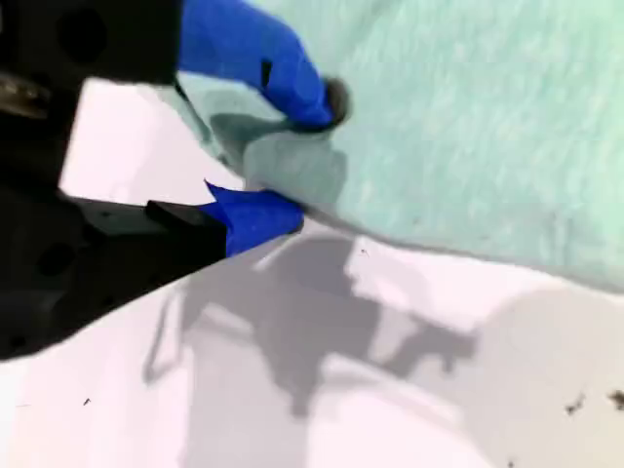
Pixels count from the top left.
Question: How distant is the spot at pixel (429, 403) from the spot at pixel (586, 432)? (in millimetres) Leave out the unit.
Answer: 26

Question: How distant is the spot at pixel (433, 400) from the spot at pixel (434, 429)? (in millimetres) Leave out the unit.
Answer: 6

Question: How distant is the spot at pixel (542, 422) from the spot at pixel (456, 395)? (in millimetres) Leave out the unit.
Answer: 15

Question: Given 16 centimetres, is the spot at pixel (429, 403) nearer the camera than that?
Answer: yes

